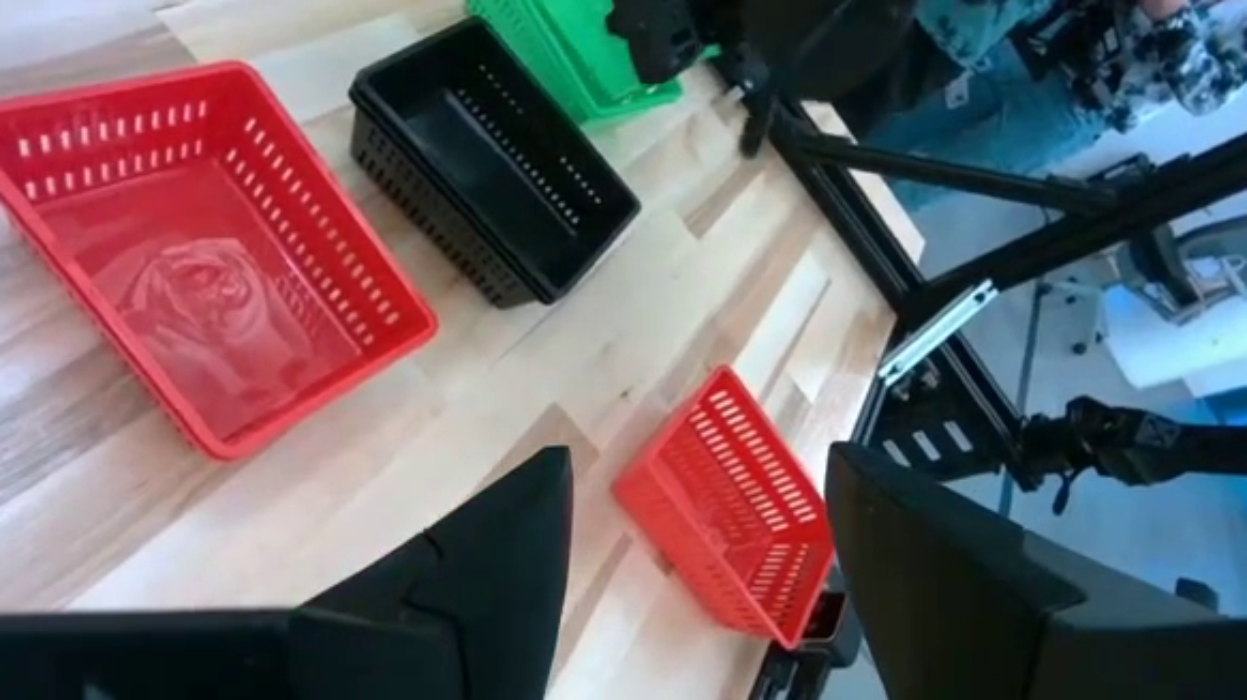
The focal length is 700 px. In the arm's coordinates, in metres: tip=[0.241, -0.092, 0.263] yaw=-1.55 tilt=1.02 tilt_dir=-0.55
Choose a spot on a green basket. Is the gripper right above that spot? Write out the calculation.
Green basket: at (578, 78)
Where the gripper would land: (237, 612)
Gap right in the image ≈ 0.124 m
Gap up in the image ≈ 0.356 m
Image right, in the arm's axes = (cos(yaw), sin(yaw)) = (cos(-1.55), sin(-1.55)) = (0.021, -1.000)
Image up, in the arm's axes = (-sin(yaw), cos(yaw)) = (1.000, 0.021)
Move = gap right × image right + gap up × image up = 0.124 × (0.021, -1.000) + 0.356 × (1.000, 0.021) = (0.359, -0.117) m
Target = tip + move = (0.241, -0.092) + (0.359, -0.117) = (0.600, -0.209) m
Distance to move = √(0.359² + (-0.117)²) = 0.378 m
Lined up (within 0.02 m)? 0.378 ≥ 0.02, so no
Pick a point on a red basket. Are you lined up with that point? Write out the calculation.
Red basket: at (155, 174)
Where the gripper would land: (237, 612)
Gap right in the image ≈ -0.080 m
Gap up in the image ≈ 0.195 m
Image right, in the arm's axes = (cos(yaw), sin(yaw)) = (cos(-1.55), sin(-1.55)) = (0.021, -1.000)
Image up, in the arm's axes = (-sin(yaw), cos(yaw)) = (1.000, 0.021)
Move = gap right × image right + gap up × image up = -0.080 × (0.021, -1.000) + 0.195 × (1.000, 0.021) = (0.193, 0.084) m
Target = tip + move = (0.241, -0.092) + (0.193, 0.084) = (0.434, -0.008) m
Distance to move = √(0.193² + 0.084²) = 0.210 m
Lined up (within 0.02 m)? 0.210 ≥ 0.02, so no
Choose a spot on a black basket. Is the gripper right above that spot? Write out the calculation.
Black basket: at (473, 153)
Where the gripper would land: (237, 612)
Gap right in the image ≈ 0.076 m
Gap up in the image ≈ 0.291 m
Image right, in the arm's axes = (cos(yaw), sin(yaw)) = (cos(-1.55), sin(-1.55)) = (0.021, -1.000)
Image up, in the arm's axes = (-sin(yaw), cos(yaw)) = (1.000, 0.021)
Move = gap right × image right + gap up × image up = 0.076 × (0.021, -1.000) + 0.291 × (1.000, 0.021) = (0.293, -0.070) m
Target = tip + move = (0.241, -0.092) + (0.293, -0.070) = (0.534, -0.162) m
Distance to move = √(0.293² + (-0.070)²) = 0.301 m
Lined up (within 0.02 m)? 0.301 ≥ 0.02, so no
